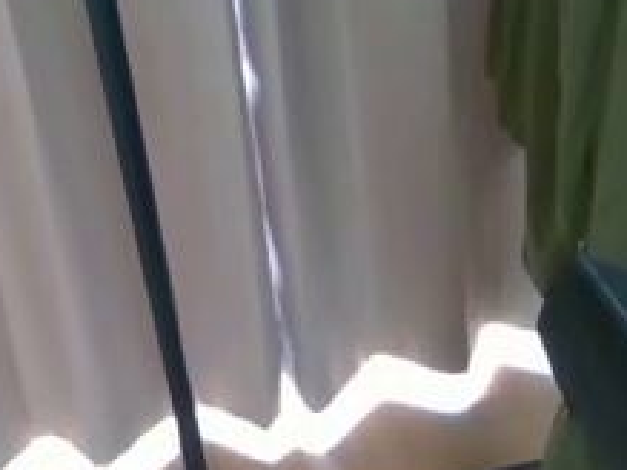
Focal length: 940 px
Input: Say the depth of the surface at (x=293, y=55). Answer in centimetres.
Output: 97.5
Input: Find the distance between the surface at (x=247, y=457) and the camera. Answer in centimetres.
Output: 121.2
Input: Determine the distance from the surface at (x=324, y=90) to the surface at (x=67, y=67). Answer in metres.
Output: 0.266
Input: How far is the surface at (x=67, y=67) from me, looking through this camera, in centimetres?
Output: 90.6
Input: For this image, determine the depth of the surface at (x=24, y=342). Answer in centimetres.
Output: 104.9
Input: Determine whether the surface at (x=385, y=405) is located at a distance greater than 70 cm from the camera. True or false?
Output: true
